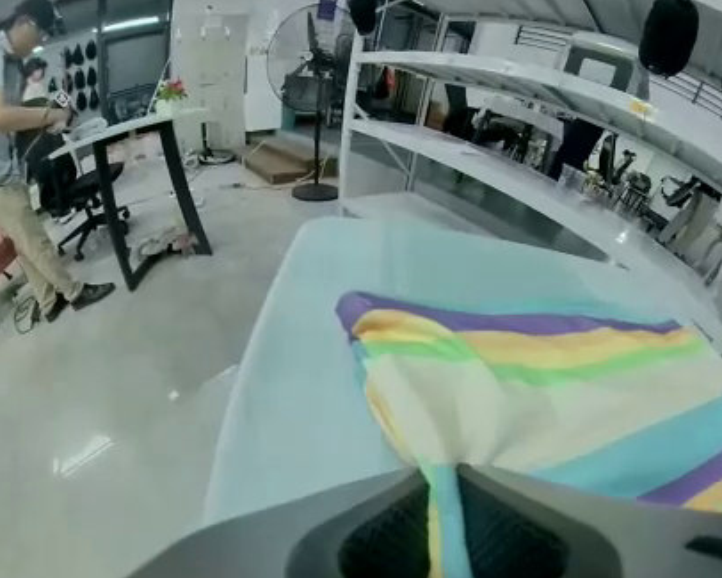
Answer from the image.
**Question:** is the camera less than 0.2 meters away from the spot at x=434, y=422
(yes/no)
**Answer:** Yes

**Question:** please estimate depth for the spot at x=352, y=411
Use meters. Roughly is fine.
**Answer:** About 0.15 meters

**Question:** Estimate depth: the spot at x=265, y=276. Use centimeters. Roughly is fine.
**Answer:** About 139 centimeters

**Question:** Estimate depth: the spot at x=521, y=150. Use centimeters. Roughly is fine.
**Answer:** About 252 centimeters

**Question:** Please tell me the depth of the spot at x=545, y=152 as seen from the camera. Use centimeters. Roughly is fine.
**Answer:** About 175 centimeters

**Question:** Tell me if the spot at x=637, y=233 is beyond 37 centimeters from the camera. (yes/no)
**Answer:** Yes

